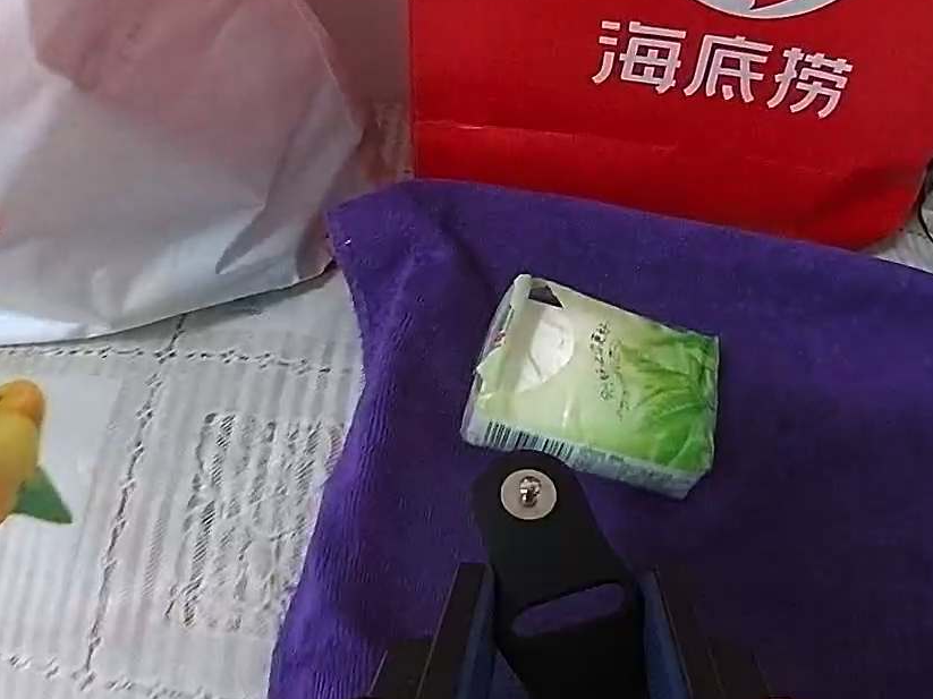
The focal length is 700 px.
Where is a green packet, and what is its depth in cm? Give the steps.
Location: (580, 381)
Opposite edges: (481, 354), (714, 415)
Apparent span = sqrt((714 - 481)**2 + (415 - 354)**2) = 241 px
Real span ~ 7.4 cm
Depth = focal length * real span / apparent span = 700 * 7.4 / 241 = 21.5 cm
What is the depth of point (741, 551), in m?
0.216
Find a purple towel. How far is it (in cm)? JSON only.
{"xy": [833, 544], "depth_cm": 22.2}
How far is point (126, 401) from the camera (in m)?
0.215
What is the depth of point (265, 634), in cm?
18.3
